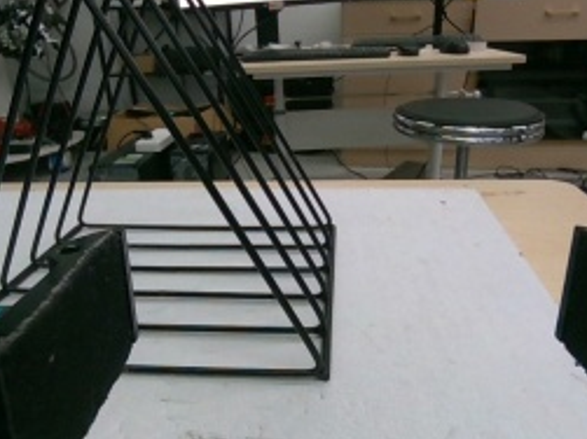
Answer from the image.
<question>Tell me: the spot at pixel (316, 106) or the spot at pixel (106, 187), which is nearer the camera?
[A] the spot at pixel (316, 106) [B] the spot at pixel (106, 187)</question>
<answer>[B]</answer>
<question>The spot at pixel (309, 395) or the spot at pixel (263, 290), farther from camera?
[A] the spot at pixel (309, 395) [B] the spot at pixel (263, 290)</question>
<answer>[B]</answer>
<question>Which is closer to the camera if you compare the spot at pixel (450, 386) and the spot at pixel (546, 295)?
[A] the spot at pixel (546, 295) [B] the spot at pixel (450, 386)</question>
<answer>[B]</answer>
<question>Tell me the distance from the viewpoint to the spot at pixel (541, 337).
[A] 24 centimetres [B] 35 centimetres</question>
<answer>[A]</answer>
